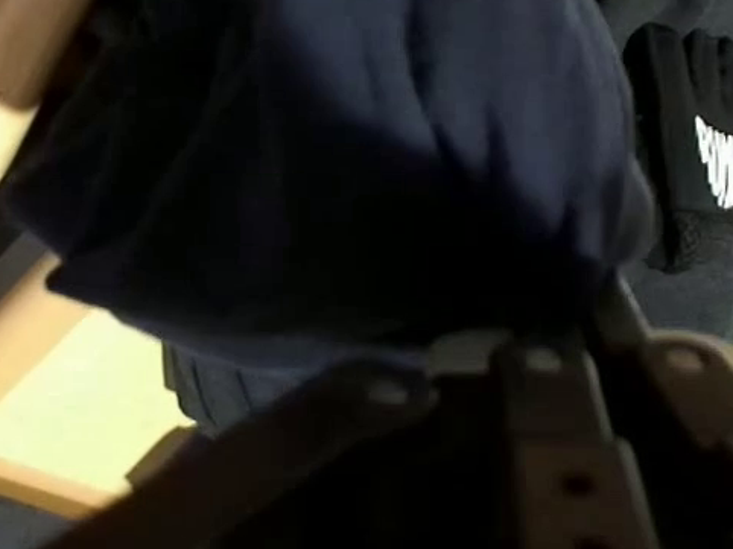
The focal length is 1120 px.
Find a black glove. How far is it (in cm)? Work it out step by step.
Pixel: (700, 84)
Endpoints: (694, 33), (722, 215)
Size in the image = sqrt((722 - 694)^2 + (215 - 33)^2) = 184 px
Physical size: about 9.5 cm
Distance = focal length * physical size / size in the image = 1120 * 9.5 / 184 = 57.8 cm
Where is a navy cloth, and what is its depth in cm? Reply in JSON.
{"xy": [327, 180], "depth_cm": 16.0}
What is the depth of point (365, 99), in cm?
15.6
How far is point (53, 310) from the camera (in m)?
0.537
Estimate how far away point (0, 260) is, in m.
0.591
